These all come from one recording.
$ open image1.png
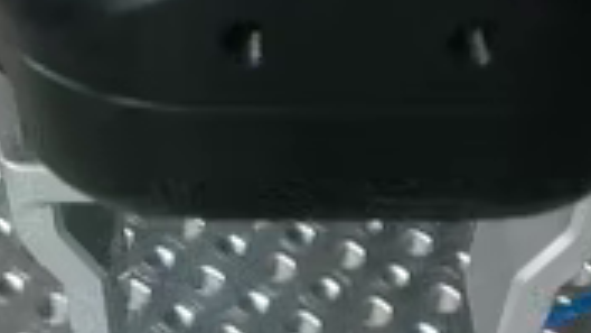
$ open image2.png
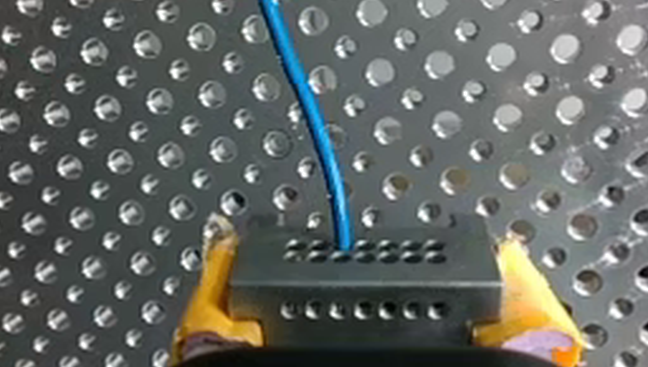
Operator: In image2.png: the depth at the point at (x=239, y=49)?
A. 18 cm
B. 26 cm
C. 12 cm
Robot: B. 26 cm
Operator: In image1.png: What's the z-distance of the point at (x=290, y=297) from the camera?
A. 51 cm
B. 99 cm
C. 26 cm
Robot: C. 26 cm
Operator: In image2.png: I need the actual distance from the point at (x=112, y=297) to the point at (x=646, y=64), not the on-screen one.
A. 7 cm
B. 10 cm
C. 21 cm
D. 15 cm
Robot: C. 21 cm
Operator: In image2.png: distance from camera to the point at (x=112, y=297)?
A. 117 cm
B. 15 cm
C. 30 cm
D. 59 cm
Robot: C. 30 cm
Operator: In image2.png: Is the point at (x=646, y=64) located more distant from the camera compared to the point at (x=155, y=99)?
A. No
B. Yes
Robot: A. No
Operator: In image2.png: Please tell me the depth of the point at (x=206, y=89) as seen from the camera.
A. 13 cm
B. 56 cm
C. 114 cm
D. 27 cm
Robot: D. 27 cm
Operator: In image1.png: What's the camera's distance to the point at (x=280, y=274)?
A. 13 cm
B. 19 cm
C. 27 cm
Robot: C. 27 cm
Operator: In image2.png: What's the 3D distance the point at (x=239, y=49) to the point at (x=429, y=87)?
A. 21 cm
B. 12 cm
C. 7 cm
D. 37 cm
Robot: C. 7 cm
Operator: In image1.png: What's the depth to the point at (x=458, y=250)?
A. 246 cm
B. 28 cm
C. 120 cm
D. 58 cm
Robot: B. 28 cm
